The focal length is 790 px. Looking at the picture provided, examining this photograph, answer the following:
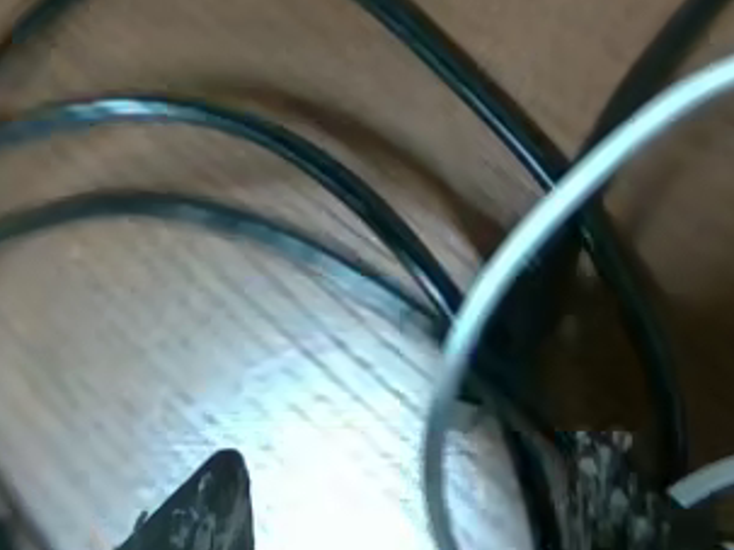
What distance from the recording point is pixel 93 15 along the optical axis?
0.158 metres

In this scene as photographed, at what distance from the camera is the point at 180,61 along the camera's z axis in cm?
15.1

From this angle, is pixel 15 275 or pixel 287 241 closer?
pixel 287 241

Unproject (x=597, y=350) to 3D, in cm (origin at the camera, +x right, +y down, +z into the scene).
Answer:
(3.7, 1.2, 12.5)

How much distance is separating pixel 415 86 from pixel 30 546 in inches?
4.72

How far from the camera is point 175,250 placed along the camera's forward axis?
152 mm

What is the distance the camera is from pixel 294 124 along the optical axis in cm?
14.3

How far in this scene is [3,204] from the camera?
0.166m

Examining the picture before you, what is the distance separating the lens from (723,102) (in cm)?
11.8

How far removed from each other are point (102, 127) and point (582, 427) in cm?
10.7

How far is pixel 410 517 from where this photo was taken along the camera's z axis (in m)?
0.135

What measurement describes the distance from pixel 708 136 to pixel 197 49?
9.3 cm

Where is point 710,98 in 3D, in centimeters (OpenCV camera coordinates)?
(5.3, -2.7, 11.8)

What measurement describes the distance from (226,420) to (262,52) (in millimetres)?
69

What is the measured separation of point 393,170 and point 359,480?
0.178 ft

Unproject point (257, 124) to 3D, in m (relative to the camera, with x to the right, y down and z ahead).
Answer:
(-0.020, -0.028, 0.145)

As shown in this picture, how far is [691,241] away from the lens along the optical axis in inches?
4.71

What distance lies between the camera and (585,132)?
12.5 cm

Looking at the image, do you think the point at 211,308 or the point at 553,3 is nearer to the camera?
the point at 553,3

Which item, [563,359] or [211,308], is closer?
[563,359]

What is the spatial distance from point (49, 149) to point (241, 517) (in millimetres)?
101
